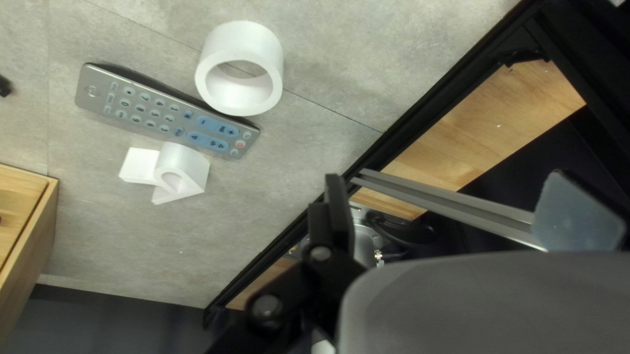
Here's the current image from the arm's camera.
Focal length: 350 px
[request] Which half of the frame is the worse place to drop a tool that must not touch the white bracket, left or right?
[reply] Left.
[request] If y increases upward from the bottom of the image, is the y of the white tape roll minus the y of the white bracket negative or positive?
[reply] Positive.
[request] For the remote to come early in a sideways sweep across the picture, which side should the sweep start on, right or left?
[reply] Left.
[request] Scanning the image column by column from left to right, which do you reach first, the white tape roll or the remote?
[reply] The remote.
